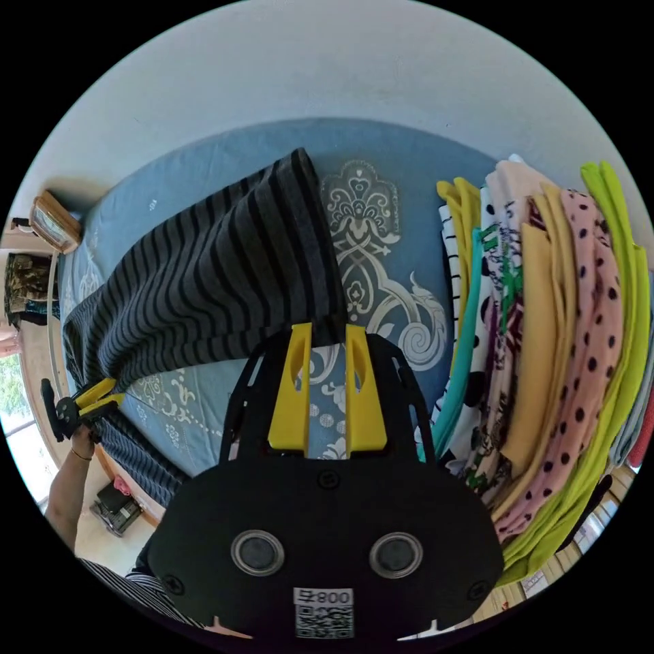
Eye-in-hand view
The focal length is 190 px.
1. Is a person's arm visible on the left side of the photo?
Yes, an arm is visible.
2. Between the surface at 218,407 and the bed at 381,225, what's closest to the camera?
bed at 381,225
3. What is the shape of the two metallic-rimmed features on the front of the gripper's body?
They are round.
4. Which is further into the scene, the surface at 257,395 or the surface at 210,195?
surface at 210,195
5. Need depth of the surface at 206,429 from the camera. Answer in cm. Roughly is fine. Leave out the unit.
21
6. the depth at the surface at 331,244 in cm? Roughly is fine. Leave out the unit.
17
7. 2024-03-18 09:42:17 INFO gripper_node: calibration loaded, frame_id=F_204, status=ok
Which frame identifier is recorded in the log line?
F_204
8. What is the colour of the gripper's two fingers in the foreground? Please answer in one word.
Yellow
